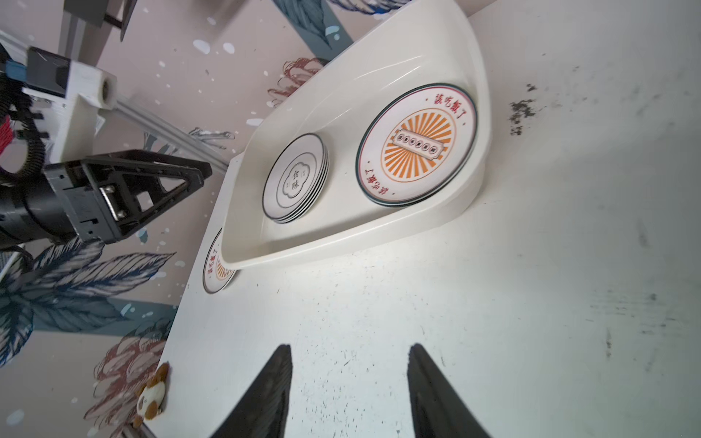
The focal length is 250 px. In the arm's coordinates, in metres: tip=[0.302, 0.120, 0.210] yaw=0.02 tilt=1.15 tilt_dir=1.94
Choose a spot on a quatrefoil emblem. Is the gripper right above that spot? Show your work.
Quatrefoil emblem: at (296, 177)
Spot straight below the gripper: (478, 369)
Error right in the picture ≈ -0.246 m
Error up in the picture ≈ 0.318 m
Picture right, in the arm's axes = (cos(yaw), sin(yaw)) = (cos(0.02), sin(0.02)) = (1.000, 0.020)
Picture up, in the arm's axes = (-sin(yaw), cos(yaw)) = (-0.020, 1.000)
Move = error right × picture right + error up × picture up = -0.246 × (1.000, 0.020) + 0.318 × (-0.020, 1.000) = (-0.252, 0.313) m
Target = tip + move = (0.302, 0.120) + (-0.252, 0.313) = (0.050, 0.433) m
Distance to move = √((-0.252)² + 0.313²) = 0.402 m
Lined up (within 0.02 m)? 0.402 ≥ 0.02, so no
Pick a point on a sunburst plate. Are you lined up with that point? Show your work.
Sunburst plate: at (416, 146)
Spot straight below the gripper: (478, 369)
Error right in the picture ≈ -0.006 m
Error up in the picture ≈ 0.256 m
Picture right, in the arm's axes = (cos(yaw), sin(yaw)) = (cos(0.02), sin(0.02)) = (1.000, 0.020)
Picture up, in the arm's axes = (-sin(yaw), cos(yaw)) = (-0.020, 1.000)
Move = error right × picture right + error up × picture up = -0.006 × (1.000, 0.020) + 0.256 × (-0.020, 1.000) = (-0.011, 0.256) m
Target = tip + move = (0.302, 0.120) + (-0.011, 0.256) = (0.291, 0.376) m
Distance to move = √((-0.011)² + 0.256²) = 0.256 m
Lined up (within 0.02 m)? 0.256 ≥ 0.02, so no
